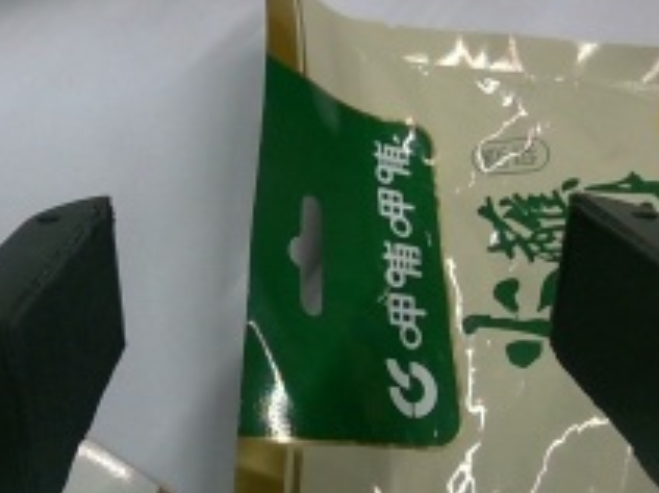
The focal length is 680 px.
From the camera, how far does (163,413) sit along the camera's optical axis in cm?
13.0

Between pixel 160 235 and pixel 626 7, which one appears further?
pixel 626 7

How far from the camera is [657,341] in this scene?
0.270ft

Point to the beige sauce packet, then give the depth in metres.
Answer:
[510, 319], 0.150 metres

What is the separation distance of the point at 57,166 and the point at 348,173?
64mm

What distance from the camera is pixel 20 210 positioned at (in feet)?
0.464

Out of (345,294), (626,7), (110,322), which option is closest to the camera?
(110,322)

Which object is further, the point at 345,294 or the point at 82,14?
the point at 82,14

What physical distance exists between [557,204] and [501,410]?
4.9 cm

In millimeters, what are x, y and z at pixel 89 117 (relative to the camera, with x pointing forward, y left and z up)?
(153, 55, 30)

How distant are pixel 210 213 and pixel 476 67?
0.259 feet

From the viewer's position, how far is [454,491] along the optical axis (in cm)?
13.5

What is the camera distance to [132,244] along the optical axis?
5.64 inches

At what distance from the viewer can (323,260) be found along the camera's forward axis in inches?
5.26

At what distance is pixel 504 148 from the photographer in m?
0.166

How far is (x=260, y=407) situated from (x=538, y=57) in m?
0.119

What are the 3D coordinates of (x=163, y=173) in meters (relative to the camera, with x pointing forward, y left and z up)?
(0.151, 0.037, 0.016)

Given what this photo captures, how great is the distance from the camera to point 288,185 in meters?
0.133
